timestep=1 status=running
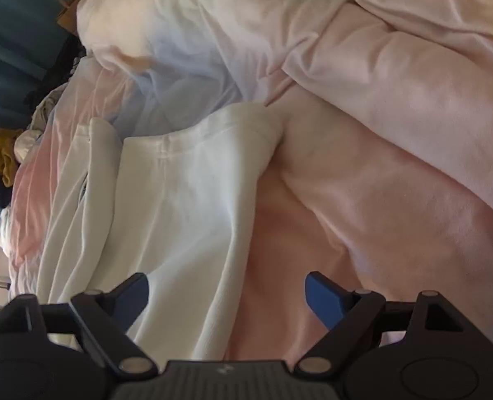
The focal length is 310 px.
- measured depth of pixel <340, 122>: 6.9 in.
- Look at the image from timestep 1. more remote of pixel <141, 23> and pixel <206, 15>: Pixel <141, 23>.
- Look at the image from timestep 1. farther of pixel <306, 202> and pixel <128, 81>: Pixel <128, 81>.
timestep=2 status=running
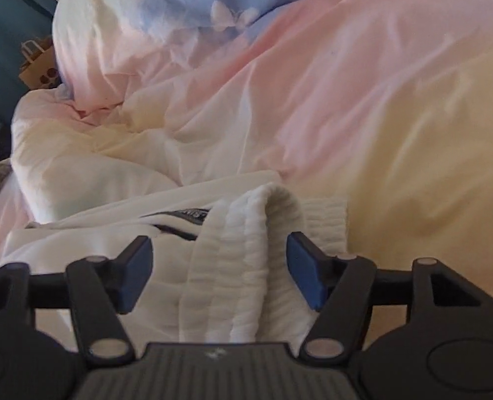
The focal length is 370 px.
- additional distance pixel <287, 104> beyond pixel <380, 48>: 2.0 in.
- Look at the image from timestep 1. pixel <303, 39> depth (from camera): 7.4 in.
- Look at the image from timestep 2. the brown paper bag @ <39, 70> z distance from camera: 53.4 in.
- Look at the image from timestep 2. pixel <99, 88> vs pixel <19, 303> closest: Pixel <19, 303>.
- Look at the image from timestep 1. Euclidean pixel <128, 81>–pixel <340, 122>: 15.2 in.
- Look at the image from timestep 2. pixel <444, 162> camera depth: 7.3 in.
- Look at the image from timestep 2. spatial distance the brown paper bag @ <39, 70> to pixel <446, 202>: 65.2 in.
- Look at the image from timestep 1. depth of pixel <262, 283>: 7.5 in.
